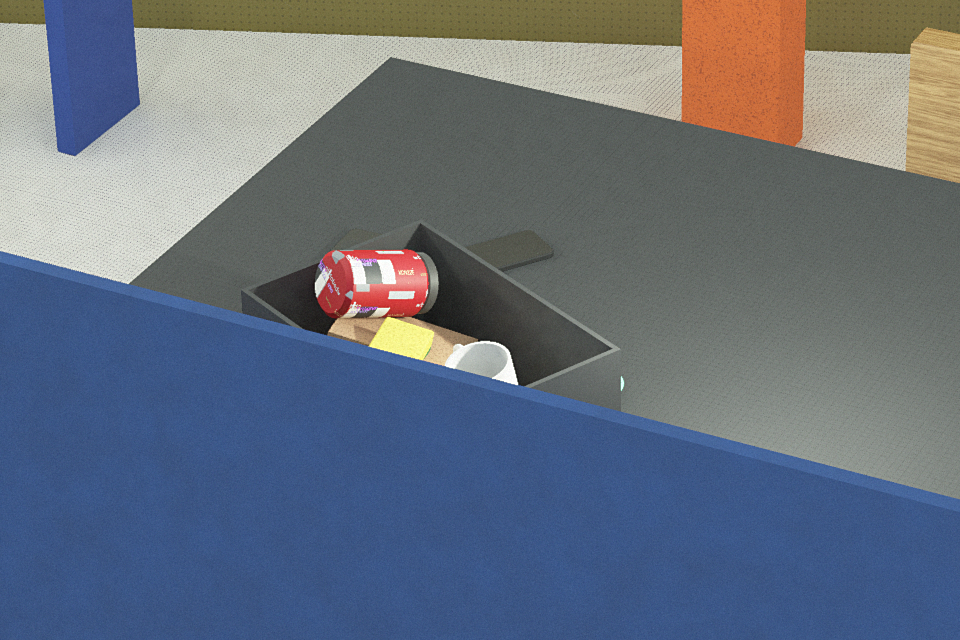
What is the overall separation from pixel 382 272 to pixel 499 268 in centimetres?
38.5

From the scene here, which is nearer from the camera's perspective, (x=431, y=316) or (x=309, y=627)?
(x=309, y=627)

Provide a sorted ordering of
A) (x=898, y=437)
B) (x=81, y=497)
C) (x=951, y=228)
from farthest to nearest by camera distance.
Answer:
(x=951, y=228) → (x=898, y=437) → (x=81, y=497)

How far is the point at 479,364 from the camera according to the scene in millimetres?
4167

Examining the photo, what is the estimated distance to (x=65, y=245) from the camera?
6.276 meters

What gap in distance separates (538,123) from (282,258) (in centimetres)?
47.9

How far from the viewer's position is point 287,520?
3887mm

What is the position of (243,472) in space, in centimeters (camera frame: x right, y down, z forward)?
(-25.0, 16.1, 388.3)

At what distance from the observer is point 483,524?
147.93 inches

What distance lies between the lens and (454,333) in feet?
14.182

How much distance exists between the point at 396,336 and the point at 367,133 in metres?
0.778

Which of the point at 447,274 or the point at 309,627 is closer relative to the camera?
the point at 309,627

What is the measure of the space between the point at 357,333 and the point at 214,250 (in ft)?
1.624

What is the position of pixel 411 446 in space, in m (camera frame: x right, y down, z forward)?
(-0.070, 0.129, 3.753)

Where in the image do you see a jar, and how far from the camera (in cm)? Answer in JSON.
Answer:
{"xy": [376, 283], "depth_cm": 424.9}

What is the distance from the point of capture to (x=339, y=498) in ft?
12.584

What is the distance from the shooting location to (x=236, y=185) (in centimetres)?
644.2

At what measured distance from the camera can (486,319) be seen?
433.9cm
